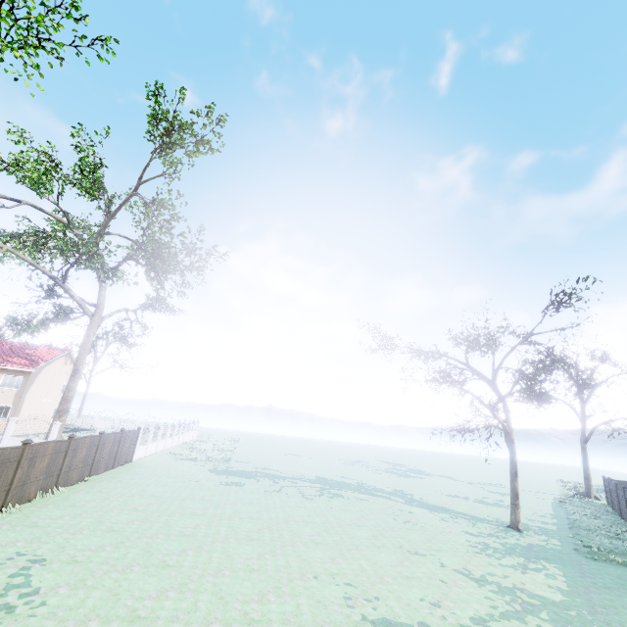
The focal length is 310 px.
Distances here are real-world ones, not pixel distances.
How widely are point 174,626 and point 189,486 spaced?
13.4m

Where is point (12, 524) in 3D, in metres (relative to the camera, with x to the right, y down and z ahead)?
(-10.52, 7.37, 10.95)

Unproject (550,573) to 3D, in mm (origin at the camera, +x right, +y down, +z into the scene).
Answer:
(9092, 9995, 12047)

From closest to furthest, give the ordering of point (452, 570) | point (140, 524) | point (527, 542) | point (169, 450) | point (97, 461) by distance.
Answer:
1. point (452, 570)
2. point (140, 524)
3. point (527, 542)
4. point (97, 461)
5. point (169, 450)

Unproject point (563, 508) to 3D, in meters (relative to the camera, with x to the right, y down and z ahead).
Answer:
(20.45, 15.97, 25.61)

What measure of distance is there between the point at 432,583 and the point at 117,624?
353 inches

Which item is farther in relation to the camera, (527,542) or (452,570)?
(527,542)

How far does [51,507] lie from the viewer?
42.4 feet

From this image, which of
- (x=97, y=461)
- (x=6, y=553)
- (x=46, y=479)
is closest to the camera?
(x=6, y=553)

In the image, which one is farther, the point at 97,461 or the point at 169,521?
the point at 97,461

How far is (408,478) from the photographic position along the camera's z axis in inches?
1326

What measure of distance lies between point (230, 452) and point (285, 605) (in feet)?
110

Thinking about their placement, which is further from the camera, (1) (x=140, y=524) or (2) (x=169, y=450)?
(2) (x=169, y=450)

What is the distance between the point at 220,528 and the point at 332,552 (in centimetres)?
462

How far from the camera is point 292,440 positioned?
71.7 meters

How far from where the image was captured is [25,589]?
7.52 meters

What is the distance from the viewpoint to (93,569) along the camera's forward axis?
869 centimetres

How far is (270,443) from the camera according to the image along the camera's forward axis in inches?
2274

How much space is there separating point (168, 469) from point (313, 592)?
18349 mm

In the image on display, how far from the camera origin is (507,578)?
36.5ft

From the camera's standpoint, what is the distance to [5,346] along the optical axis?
37.0m

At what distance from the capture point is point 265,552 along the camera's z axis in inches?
435

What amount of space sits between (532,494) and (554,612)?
29124 mm
